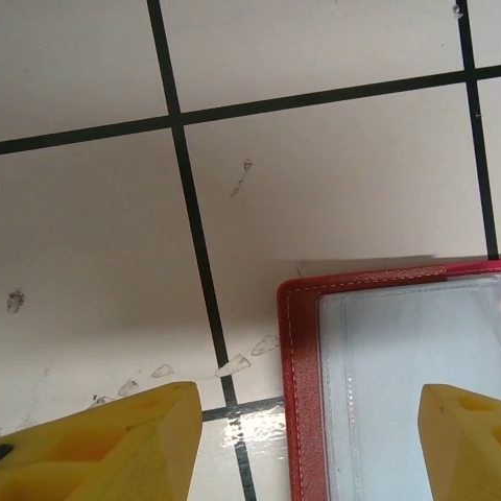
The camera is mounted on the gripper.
The straight-line distance between the gripper tips and the red card holder located at 301,398 is 0.053 metres.
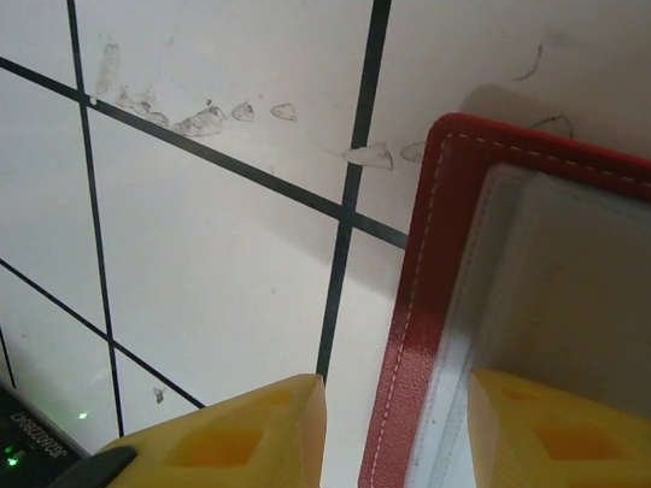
The straight-line distance between the gripper tips and the pale grey card located at 627,289 is 0.047 metres.
